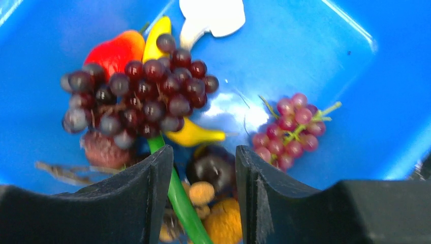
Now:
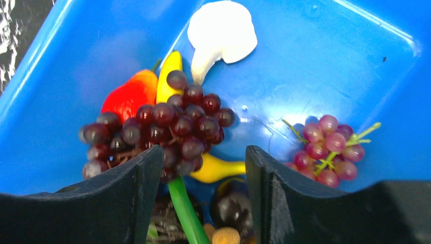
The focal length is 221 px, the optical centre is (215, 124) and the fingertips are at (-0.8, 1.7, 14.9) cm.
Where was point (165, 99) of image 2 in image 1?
[155, 59]
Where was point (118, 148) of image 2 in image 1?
[103, 99]
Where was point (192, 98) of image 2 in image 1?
[180, 62]
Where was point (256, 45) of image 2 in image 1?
[244, 23]
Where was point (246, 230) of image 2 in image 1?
[219, 188]
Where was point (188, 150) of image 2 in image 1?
[174, 107]
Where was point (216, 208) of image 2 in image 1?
[192, 167]
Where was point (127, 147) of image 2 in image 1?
[113, 98]
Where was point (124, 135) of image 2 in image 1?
[112, 86]
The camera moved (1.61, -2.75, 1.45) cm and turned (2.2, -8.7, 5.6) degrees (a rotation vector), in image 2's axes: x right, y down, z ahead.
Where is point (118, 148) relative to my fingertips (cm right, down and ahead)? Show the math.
Match in image 1: (103, 99)
Lens distortion: small
Without the rotation = (103, 99) rotated by (-2.2, 8.7, -5.6) degrees = (141, 118)
Disparity in y = 118 - 148 = -30 px
Pixels from centre = 118 - 124 = -6 px
Depth = (focal length * move down - pixels from centre * move ahead) / disparity = (221 * (-2.75) - (-6) * 1.45) / (-30) = (-607.75 - (-8.7)) / (-30) = -599.05 / (-30) = 20.0 cm
Right of the camera = (x - centre x) * depth / focal length = (118 - 215) * 20.0 / 221 = -8.8 cm
Down from the camera = (y - centre y) * depth / focal length = (148 - 124) * 20.0 / 221 = 2.2 cm
Offset = (right, down, depth) - fingertips = (-8.8, 2.2, 20.0) - (-0.8, 1.7, 14.9) = (-8.0, 0.5, 5.1) cm
Would the fingertips close on that exact spot? no
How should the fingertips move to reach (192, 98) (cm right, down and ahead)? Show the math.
Match in image 1: (180, 62)
Lens distortion: small
Without the rotation = (180, 62) rotated by (-2.2, 8.7, -5.6) degrees = (209, 74)
Disparity in y = 74 - 98 = -24 px
Pixels from centre = 74 - 124 = -50 px
Depth = (focal length * move down - pixels from centre * move ahead) / disparity = (221 * (-2.75) - (-50) * 1.45) / (-24) = (-607.75 - (-72.5)) / (-24) = -535.25 / (-24) = 22.3 cm
Right of the camera = (x - centre x) * depth / focal length = (192 - 215) * 22.3 / 221 = -2.3 cm
Down from the camera = (y - centre y) * depth / focal length = (98 - 124) * 22.3 / 221 = -2.6 cm
Offset = (right, down, depth) - fingertips = (-2.3, -2.6, 22.3) - (-0.8, 1.7, 14.9) = (-1.5, -4.3, 7.4) cm
Would the fingertips close on that exact spot? no
